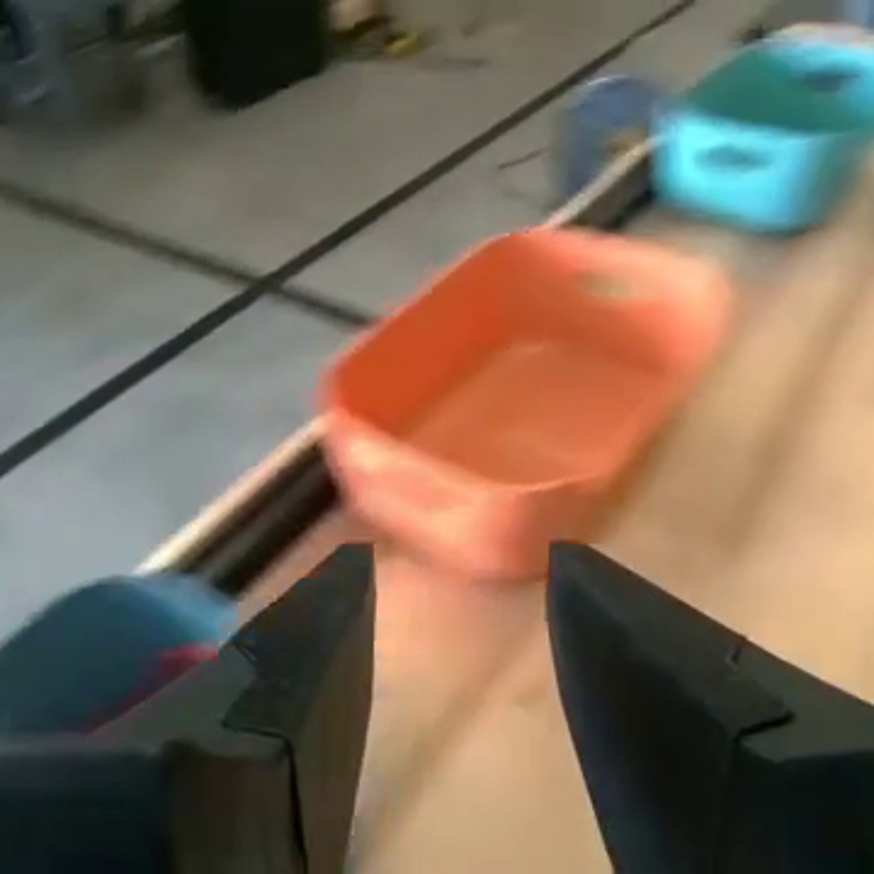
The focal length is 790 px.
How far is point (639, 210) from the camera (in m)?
0.475
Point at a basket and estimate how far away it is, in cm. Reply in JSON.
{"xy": [778, 142], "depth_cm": 40.6}
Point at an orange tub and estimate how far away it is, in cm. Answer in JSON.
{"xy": [498, 399], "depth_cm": 35.0}
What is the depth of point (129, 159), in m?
2.945
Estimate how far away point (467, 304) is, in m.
0.346
